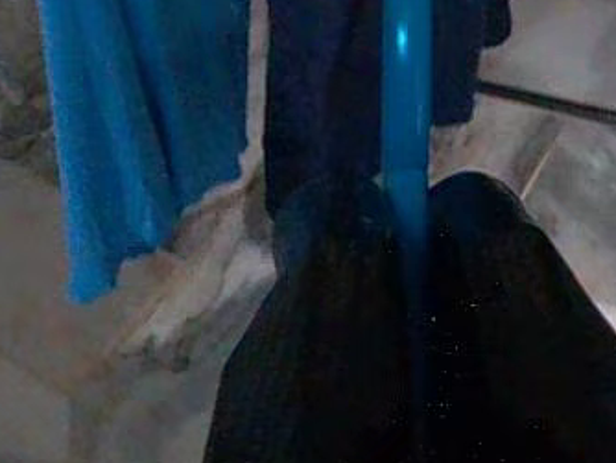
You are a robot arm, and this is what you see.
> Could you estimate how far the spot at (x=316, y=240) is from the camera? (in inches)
3.0 inches
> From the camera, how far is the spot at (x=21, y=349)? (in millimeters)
849 millimeters
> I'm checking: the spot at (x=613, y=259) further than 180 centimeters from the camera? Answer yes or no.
no
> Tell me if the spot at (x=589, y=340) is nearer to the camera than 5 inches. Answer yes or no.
yes
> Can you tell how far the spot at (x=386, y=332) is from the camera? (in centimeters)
6.6 centimeters
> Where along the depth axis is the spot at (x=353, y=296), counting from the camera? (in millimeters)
68 millimeters
